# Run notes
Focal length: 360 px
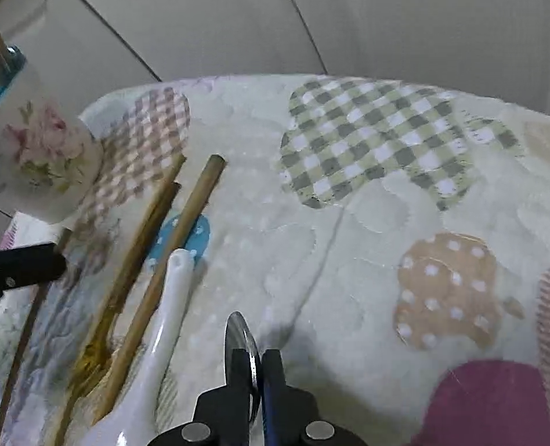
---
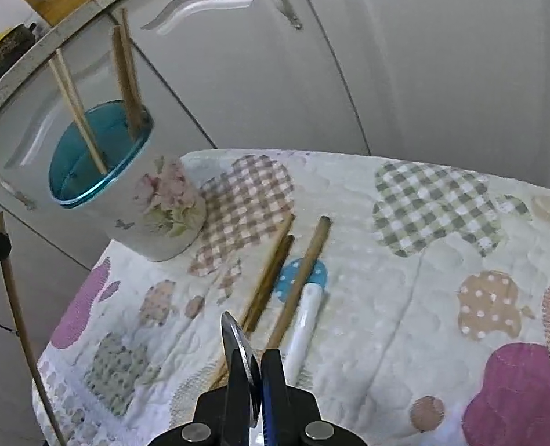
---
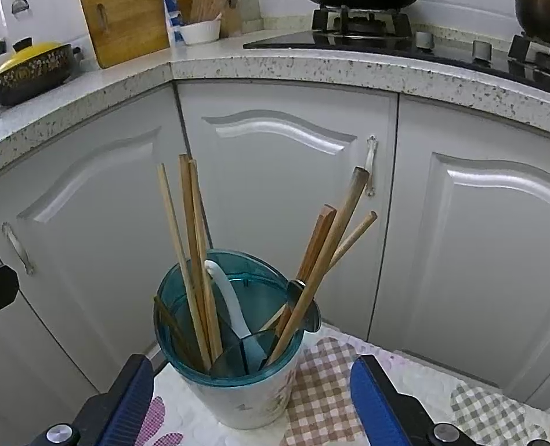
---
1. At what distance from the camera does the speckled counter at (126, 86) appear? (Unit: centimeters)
57.2
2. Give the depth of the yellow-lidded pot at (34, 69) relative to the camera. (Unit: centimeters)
65.7
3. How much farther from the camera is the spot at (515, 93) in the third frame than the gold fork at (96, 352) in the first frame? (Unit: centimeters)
19.2
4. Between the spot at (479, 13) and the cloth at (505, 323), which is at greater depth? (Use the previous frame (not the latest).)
spot at (479, 13)
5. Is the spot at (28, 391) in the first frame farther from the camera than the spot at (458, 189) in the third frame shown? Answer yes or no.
no
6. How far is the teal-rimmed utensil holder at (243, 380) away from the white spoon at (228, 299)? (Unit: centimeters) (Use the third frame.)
8.8
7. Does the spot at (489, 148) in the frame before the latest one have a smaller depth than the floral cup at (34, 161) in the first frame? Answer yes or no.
no
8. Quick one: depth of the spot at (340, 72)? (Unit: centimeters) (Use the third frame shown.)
49.1
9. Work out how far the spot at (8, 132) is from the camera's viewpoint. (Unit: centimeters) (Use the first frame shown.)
19.2
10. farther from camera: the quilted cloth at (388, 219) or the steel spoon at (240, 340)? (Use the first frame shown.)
quilted cloth
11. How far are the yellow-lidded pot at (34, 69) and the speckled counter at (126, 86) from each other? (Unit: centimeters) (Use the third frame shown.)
33.9
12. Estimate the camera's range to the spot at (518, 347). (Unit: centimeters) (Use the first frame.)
10.5
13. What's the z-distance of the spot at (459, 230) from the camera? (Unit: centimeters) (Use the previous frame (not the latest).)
23.6
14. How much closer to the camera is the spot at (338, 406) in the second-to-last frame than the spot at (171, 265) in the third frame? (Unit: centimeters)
64.5
